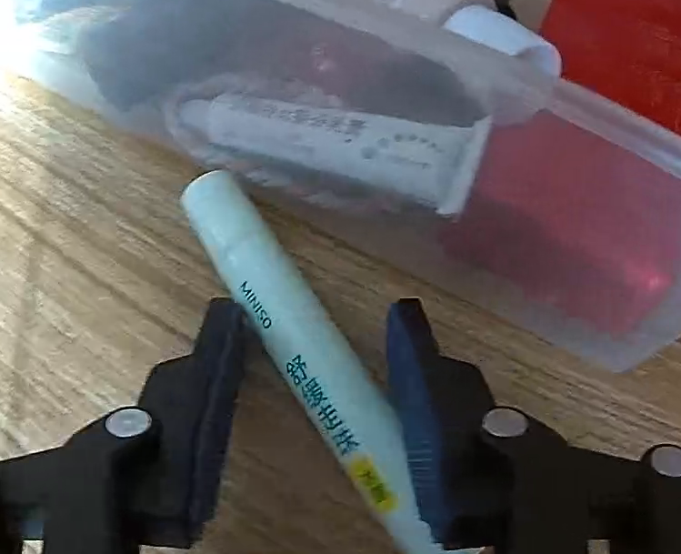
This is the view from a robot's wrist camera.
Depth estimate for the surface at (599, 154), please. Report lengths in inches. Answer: 3.0
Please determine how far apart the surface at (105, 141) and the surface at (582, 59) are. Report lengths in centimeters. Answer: 14.1
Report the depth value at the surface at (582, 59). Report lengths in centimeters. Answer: 13.4
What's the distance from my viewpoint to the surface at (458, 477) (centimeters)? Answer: 7.8
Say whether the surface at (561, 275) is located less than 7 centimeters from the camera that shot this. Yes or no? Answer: no
